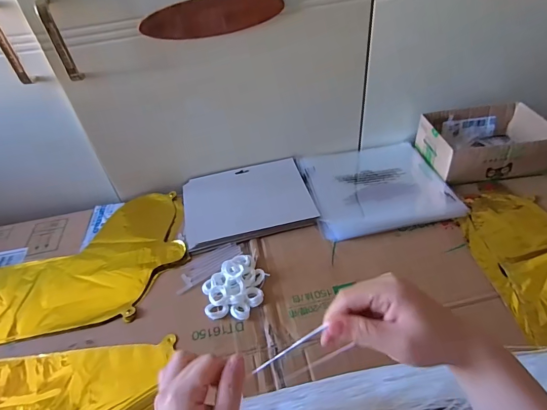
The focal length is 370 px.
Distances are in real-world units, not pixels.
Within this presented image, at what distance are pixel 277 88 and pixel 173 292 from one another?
434 mm

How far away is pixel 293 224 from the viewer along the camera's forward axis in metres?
0.578

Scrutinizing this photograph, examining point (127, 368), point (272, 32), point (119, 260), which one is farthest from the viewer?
point (272, 32)

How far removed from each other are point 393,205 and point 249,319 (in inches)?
11.34

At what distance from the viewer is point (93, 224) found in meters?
0.623

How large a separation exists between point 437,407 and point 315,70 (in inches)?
22.51

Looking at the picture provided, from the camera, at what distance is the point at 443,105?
73.6cm

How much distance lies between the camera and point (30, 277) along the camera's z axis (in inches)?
21.71

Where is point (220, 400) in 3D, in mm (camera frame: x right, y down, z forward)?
(-40, 149, 278)

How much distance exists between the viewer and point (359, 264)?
0.517 meters

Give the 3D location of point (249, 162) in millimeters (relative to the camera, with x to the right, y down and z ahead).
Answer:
(-49, -87, 751)

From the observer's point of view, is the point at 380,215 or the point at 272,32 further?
the point at 272,32

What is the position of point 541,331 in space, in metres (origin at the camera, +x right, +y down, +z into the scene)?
(0.313, 0.148, 0.426)

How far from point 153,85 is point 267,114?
219 millimetres

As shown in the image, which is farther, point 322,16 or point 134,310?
point 322,16

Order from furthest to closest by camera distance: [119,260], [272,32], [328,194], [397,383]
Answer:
1. [272,32]
2. [328,194]
3. [119,260]
4. [397,383]

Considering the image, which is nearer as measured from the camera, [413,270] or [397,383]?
[397,383]

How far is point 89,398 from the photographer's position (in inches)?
16.16

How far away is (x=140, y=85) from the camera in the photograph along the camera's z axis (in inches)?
25.63

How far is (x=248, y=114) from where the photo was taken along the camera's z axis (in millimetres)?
729

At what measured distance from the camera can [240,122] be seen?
28.79 inches

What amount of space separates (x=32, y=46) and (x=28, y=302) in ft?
1.164

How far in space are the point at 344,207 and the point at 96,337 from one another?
39.8cm
